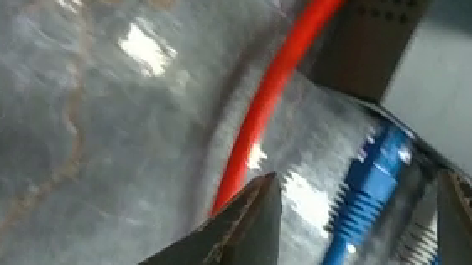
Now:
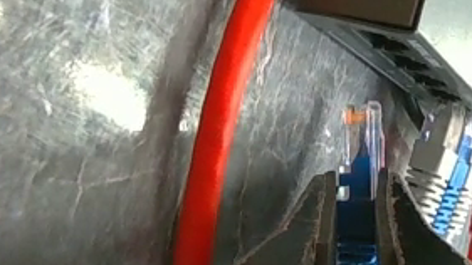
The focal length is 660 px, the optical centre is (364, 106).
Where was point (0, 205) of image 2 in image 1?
[98, 151]
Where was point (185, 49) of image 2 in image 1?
[231, 84]
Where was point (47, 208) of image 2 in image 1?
[126, 162]
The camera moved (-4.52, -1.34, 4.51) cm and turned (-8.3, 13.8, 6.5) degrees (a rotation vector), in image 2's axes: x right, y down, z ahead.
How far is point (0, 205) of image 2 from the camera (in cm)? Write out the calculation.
Match in image 1: (98, 151)
Lens distortion: small
Without the rotation = (98, 151) rotated by (8.3, -13.8, -6.5) degrees = (-107, 98)
Shift in x = -107 - 0 = -107 px
Pixels from centre = -107 - 364 = -471 px
Depth = (focal length · move right - pixels from centre · move ahead) / shift = (660 · (-4.52) - (-471) · 4.51) / (-107) = (-2983.2 - (-2124.21)) / (-107) = -858.99 / (-107) = 8.0 cm
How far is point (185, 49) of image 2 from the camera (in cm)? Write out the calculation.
Match in image 1: (231, 84)
Lens distortion: small
Without the rotation = (231, 84) rotated by (8.3, -13.8, -6.5) degrees = (43, 7)
Shift in x = 43 - 185 = -142 px
Pixels from centre = 43 - 364 = -321 px
Depth = (focal length · move right - pixels from centre · move ahead) / shift = (660 · (-4.52) - (-321) · 4.51) / (-142) = (-2983.2 - (-1447.71)) / (-142) = -1535.49 / (-142) = 10.8 cm
